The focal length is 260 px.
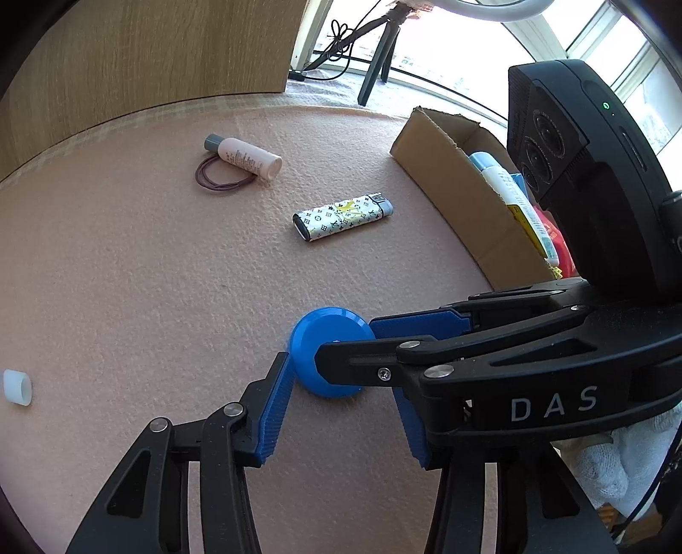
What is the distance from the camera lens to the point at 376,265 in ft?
0.598

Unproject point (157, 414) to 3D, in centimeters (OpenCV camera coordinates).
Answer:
(-9.4, 6.3, 9.8)

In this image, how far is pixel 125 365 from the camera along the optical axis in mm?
100

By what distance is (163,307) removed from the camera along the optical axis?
122mm

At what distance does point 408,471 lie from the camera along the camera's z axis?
0.418 feet

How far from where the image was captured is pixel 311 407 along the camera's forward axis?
128mm

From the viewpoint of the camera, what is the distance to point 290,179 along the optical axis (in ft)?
0.628

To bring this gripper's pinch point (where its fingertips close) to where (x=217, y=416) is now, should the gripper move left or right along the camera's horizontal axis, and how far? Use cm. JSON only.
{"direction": "left", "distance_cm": 4.1}

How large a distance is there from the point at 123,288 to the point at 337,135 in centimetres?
24.0

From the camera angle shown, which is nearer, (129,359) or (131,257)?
(129,359)

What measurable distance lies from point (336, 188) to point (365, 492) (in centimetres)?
21.7

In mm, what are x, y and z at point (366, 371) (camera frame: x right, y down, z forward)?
(9, 29, 90)

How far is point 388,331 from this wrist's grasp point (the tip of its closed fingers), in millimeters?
32

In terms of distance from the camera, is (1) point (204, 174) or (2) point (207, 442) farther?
(1) point (204, 174)

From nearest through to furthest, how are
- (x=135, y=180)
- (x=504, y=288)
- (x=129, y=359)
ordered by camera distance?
(x=129, y=359) → (x=135, y=180) → (x=504, y=288)

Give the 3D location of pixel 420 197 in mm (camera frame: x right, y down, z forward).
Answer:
(77, -91, 238)

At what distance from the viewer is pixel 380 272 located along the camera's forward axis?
181mm

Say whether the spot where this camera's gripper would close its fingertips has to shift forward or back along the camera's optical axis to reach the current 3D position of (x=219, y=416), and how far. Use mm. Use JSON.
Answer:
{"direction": "back", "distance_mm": 57}

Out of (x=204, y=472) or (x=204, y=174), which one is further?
(x=204, y=174)

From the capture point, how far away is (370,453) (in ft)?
0.415

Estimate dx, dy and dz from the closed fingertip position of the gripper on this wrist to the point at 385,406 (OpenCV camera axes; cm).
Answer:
(2.6, 3.4, 1.1)

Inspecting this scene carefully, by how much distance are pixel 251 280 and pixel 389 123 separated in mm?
291

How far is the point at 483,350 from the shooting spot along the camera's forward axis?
6.4 centimetres

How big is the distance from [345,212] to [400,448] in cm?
15.9

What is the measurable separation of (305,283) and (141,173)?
0.543 ft

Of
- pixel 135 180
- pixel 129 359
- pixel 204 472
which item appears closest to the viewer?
pixel 204 472

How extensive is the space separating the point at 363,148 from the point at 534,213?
0.600 ft
